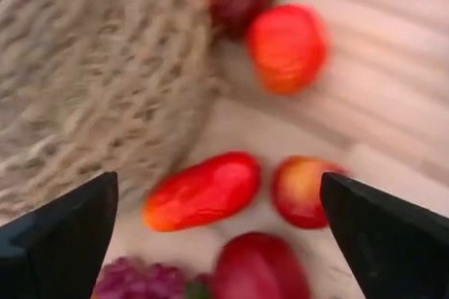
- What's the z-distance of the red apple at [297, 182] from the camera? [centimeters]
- 23.4 cm
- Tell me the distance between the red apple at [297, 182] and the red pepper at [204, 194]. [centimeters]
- 7.7 cm
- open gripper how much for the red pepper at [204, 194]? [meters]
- 0.051 m
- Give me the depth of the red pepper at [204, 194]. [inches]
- 10.5 in
